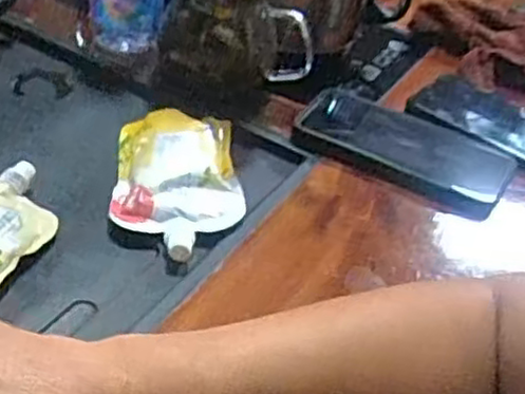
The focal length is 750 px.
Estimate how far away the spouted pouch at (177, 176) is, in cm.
53.3
